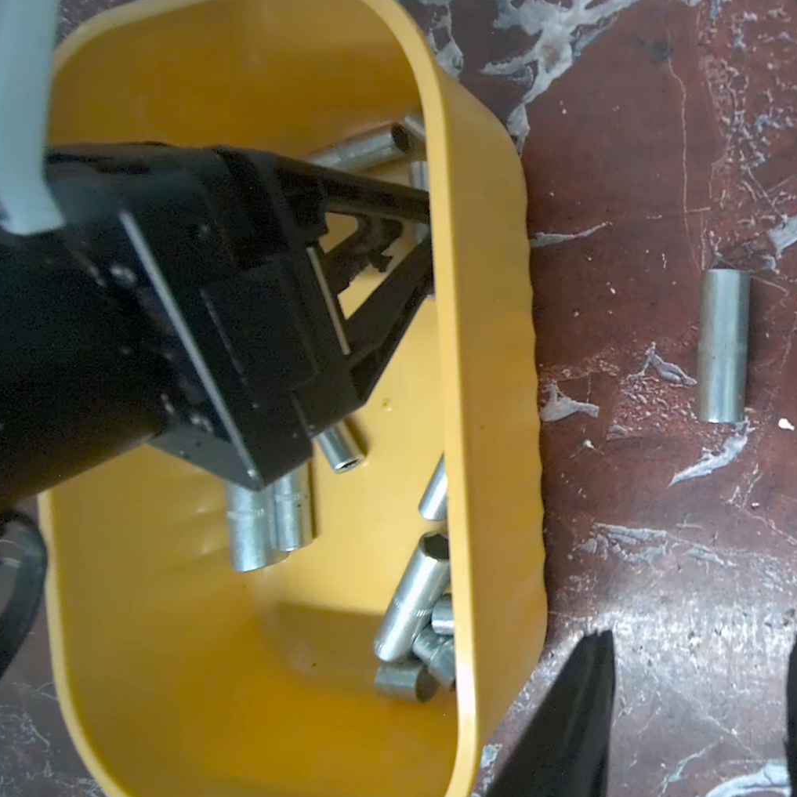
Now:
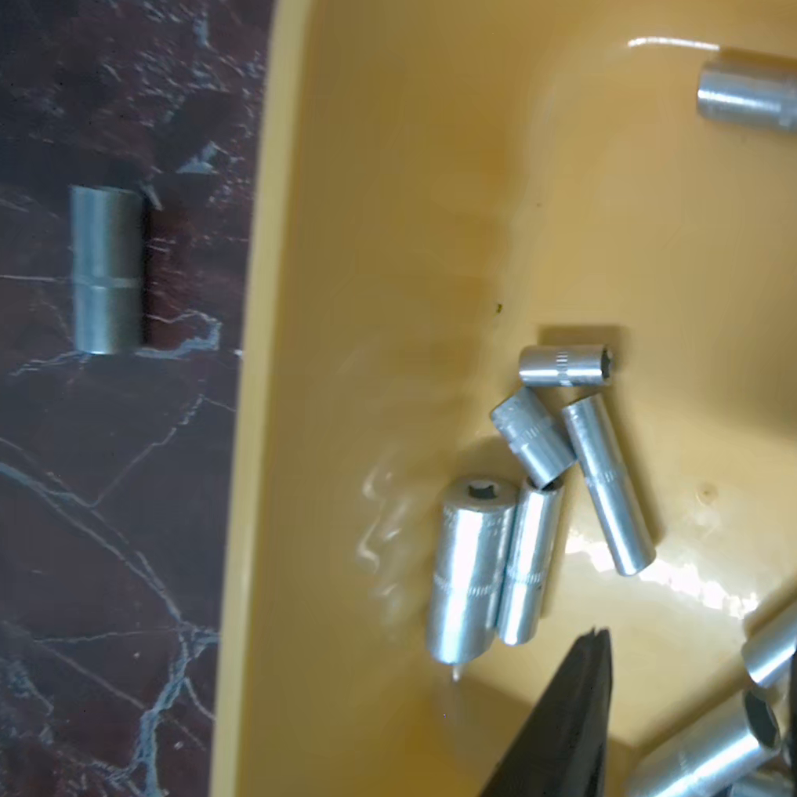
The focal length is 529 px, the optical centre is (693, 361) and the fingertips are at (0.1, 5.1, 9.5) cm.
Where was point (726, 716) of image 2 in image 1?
[415, 557]
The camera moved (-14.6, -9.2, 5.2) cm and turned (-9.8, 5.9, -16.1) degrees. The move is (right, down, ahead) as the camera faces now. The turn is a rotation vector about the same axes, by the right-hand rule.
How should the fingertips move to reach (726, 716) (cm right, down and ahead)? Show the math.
Match in image 1: (415, 557)
Lens distortion: small
Without the rotation = (415, 557) rotated by (9.8, -5.9, 16.1) degrees = (320, 377)
Shift in x = 320 − 726 = -406 px
Pixels from centre = 320 − 693 = -373 px
Depth = (focal length × move right − pixels from centre × move ahead) / shift = (529 × (-14.6) − (-373) × 5.2) / (-406) = (-7723.4 − (-1939.6)) / (-406) = -5783.8 / (-406) = 14.2 cm
Right of the camera ≈ 0.9 cm
Down from the camera ≈ 8.9 cm
Offset = (right, down, depth) − fingertips = (0.9, 8.9, 14.2) − (0.1, 5.1, 9.5) = (0.8, 3.8, 4.7) cm
Would the fingertips close on that exact spot? no
